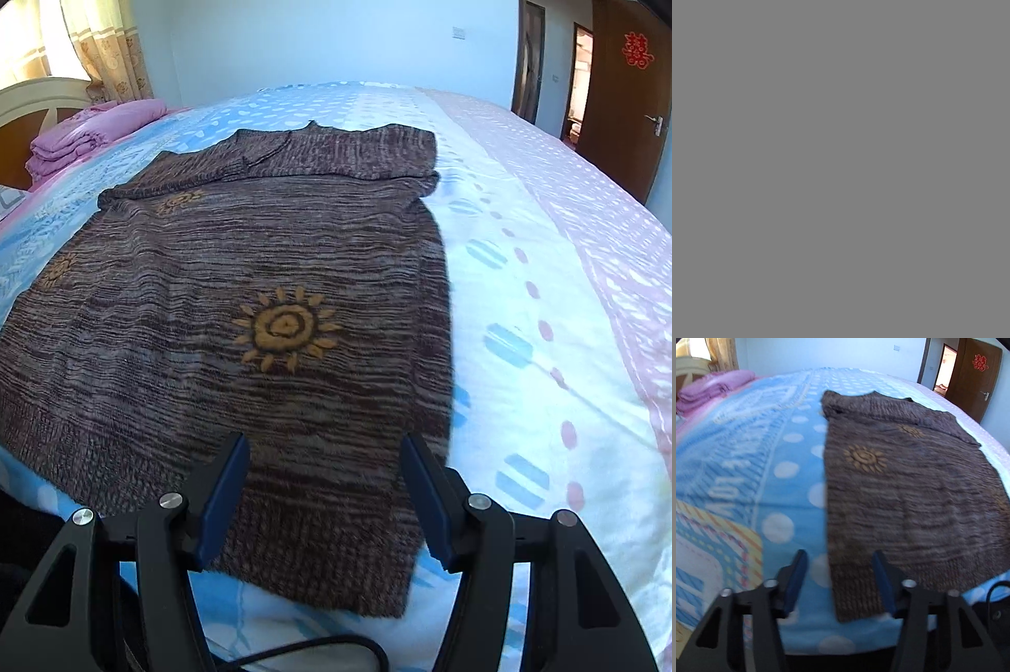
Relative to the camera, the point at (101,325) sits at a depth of 17.4 cm.
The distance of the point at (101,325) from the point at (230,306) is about 9.8 cm.
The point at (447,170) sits 31.0 cm from the camera.
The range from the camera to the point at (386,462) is 12.6 cm.
